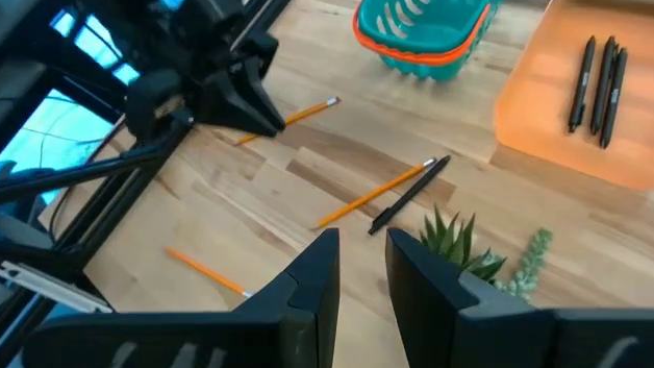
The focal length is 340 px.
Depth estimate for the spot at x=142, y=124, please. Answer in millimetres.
292
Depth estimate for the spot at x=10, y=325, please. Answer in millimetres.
552
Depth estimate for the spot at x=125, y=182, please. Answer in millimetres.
593
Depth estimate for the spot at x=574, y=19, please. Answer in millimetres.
452
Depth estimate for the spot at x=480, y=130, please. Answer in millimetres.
433
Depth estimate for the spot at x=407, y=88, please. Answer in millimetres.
497
